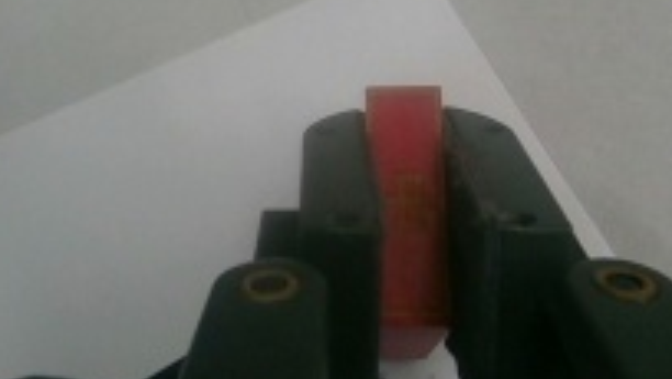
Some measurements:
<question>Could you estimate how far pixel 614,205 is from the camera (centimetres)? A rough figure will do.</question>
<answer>Pixel 614,205 sits 13 centimetres from the camera.</answer>
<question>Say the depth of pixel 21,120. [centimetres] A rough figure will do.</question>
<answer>The depth at pixel 21,120 is 15 centimetres.</answer>
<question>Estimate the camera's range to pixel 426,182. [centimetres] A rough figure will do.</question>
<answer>Along the camera's viewing axis, pixel 426,182 is 10 centimetres out.</answer>
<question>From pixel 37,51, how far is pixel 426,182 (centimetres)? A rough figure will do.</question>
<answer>The direct distance between pixel 37,51 and pixel 426,182 works out to 10 centimetres.</answer>
